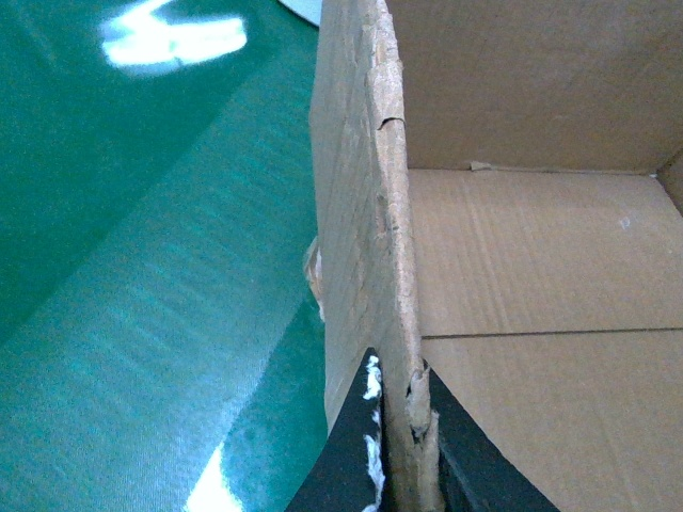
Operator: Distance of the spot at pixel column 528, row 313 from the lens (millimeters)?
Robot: The depth is 294 mm.
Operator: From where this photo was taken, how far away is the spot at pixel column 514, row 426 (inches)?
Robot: Depth: 9.9 in.
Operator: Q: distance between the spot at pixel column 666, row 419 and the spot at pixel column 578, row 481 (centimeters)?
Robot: That's roughly 7.9 cm.
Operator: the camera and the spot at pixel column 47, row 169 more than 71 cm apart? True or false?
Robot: false
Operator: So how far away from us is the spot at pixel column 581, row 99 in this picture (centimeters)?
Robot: Roughly 30.4 cm.
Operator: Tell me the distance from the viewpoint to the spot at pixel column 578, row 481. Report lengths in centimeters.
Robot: Looks like 24.1 cm.
